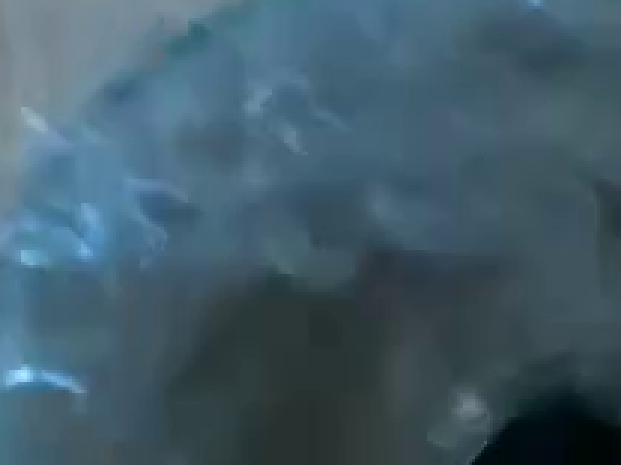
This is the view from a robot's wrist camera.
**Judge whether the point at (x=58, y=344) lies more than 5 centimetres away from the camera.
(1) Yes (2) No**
1

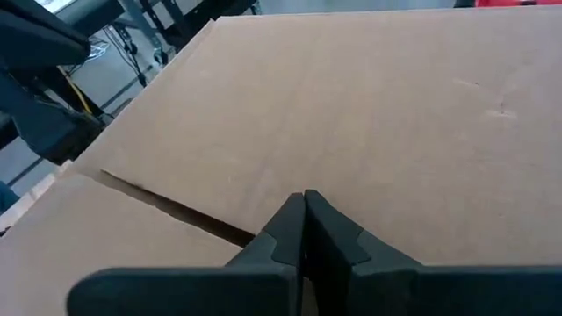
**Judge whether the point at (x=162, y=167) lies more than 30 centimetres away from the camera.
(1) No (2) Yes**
1

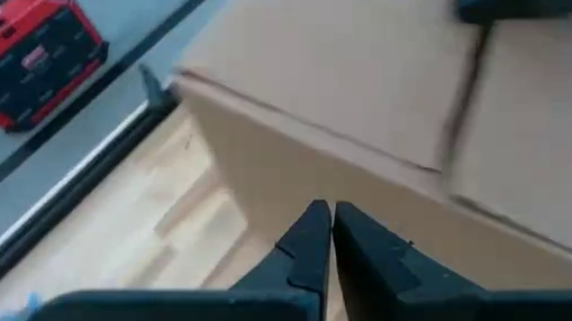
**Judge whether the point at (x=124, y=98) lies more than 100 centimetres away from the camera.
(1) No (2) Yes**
2

